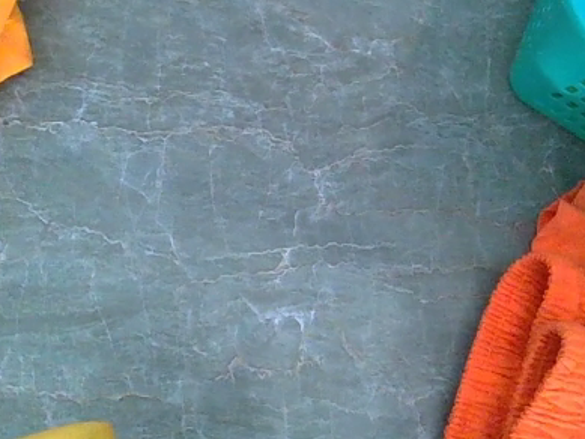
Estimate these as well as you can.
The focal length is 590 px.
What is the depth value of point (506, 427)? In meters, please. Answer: The camera is 0.26 m from point (506, 427).
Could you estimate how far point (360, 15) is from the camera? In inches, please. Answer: Around 13 in.
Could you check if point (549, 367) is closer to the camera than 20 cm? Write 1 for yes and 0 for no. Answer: 0
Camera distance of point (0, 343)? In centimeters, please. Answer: The camera is 25 cm from point (0, 343).
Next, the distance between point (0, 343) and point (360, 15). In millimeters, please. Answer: 240 mm or so.
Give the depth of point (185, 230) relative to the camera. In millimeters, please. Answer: The depth is 281 mm.
